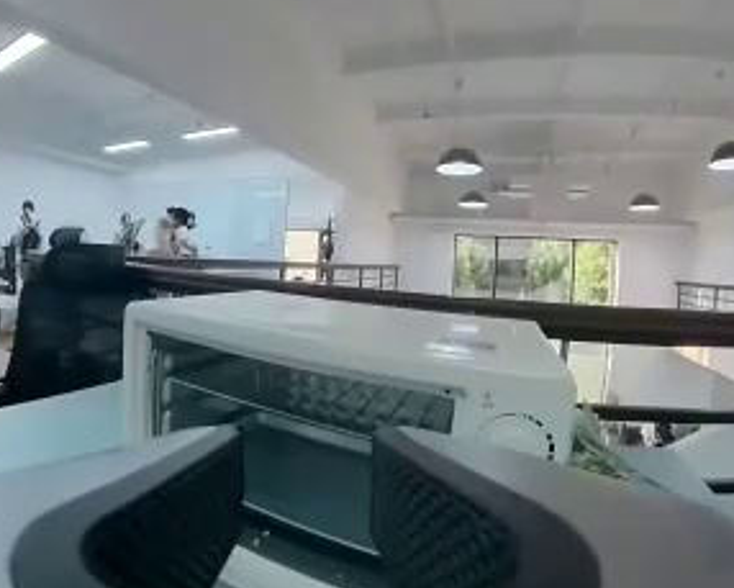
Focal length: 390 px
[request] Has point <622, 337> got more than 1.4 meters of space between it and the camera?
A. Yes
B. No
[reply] B
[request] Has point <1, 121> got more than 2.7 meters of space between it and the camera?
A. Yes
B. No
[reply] A
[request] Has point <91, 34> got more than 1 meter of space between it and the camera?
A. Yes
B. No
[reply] A
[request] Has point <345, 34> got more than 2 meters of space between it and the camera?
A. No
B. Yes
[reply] B
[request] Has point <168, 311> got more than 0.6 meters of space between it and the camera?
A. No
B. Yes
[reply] A
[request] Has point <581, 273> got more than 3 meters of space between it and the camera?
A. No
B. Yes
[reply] B
